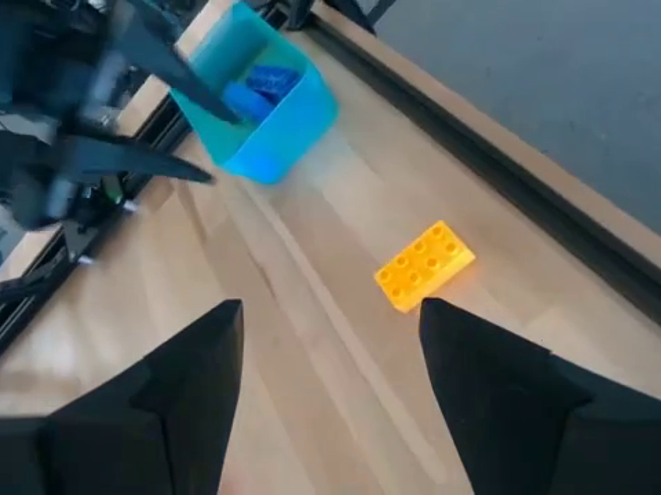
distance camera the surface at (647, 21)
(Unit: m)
About 1.105 meters.
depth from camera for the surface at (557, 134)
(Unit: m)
About 1.133 meters.
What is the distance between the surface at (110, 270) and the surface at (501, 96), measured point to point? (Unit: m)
About 1.097 meters.
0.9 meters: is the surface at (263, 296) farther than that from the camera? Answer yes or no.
No.
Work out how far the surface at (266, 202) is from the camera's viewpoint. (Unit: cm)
About 45.6 centimeters.
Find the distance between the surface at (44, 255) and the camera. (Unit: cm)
About 66.4 centimeters.
